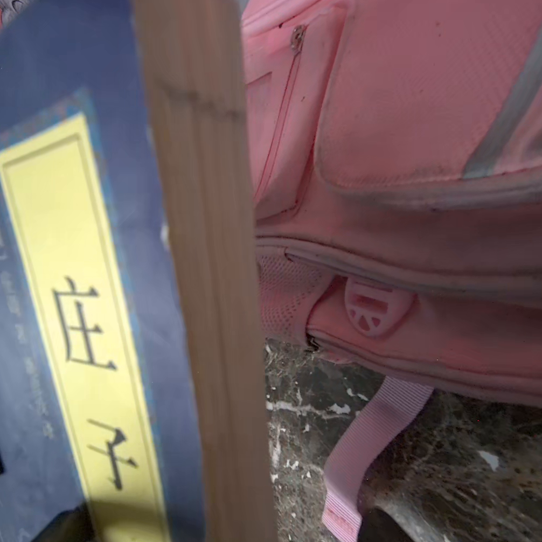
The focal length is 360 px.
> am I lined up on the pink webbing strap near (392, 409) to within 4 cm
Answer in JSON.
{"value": false}
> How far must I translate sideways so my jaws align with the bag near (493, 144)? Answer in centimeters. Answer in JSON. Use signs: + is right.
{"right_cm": 8.1}
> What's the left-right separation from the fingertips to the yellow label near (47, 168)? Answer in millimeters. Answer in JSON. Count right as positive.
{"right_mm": -30}
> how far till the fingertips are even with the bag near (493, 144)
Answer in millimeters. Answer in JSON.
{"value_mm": 53}
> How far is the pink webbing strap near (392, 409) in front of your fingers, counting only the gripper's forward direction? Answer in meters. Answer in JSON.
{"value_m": 0.087}
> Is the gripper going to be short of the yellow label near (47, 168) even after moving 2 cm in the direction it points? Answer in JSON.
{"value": false}
